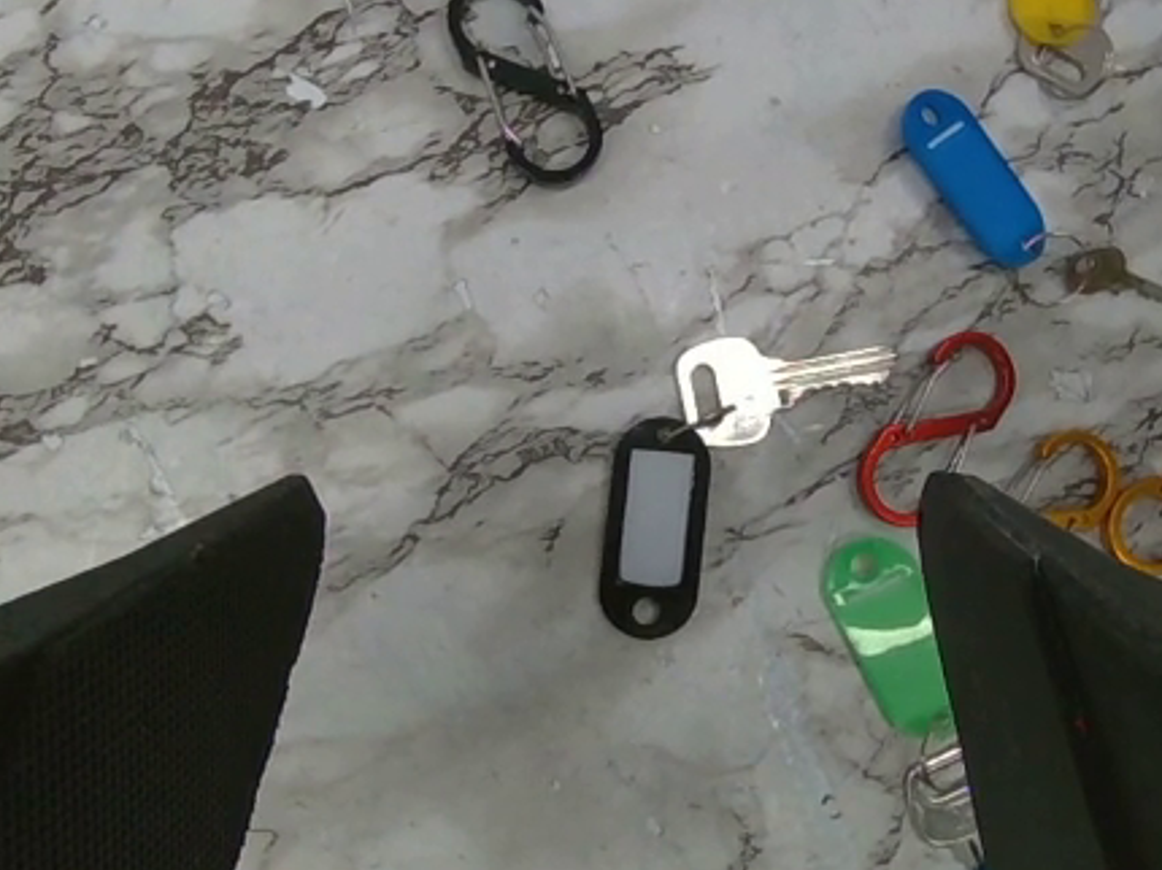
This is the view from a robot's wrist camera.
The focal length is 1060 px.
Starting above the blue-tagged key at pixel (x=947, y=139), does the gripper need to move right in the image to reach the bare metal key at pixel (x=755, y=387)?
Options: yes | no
no
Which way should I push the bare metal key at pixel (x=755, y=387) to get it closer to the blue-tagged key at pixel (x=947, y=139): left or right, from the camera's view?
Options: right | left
right
